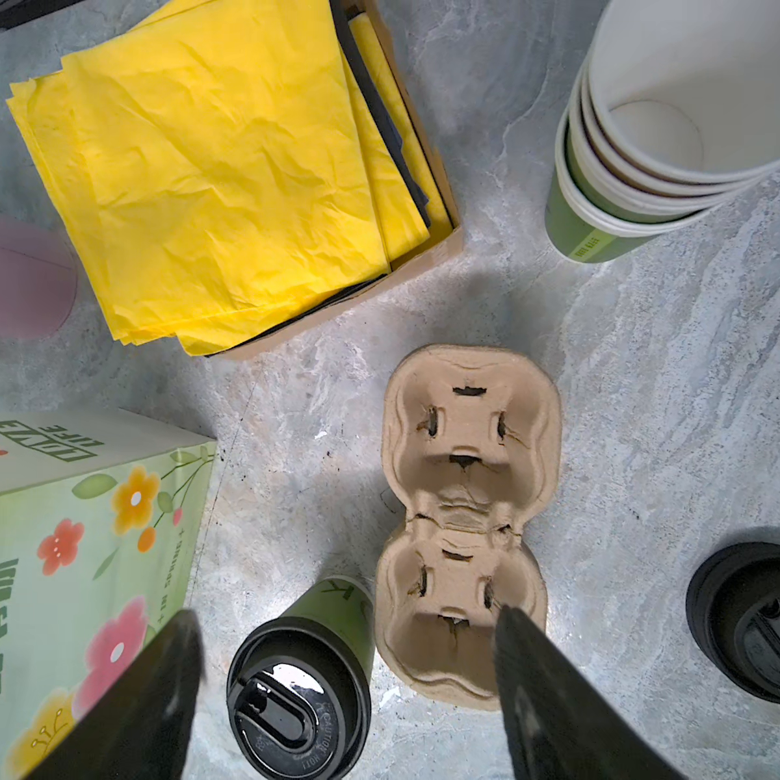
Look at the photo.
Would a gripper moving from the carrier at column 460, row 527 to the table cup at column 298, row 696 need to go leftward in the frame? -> Yes.
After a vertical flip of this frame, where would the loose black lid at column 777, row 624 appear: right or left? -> Right.
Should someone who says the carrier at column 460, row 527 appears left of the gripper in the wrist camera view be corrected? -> Yes.
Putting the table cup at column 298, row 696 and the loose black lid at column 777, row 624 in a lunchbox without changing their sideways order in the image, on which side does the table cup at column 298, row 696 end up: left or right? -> Left.
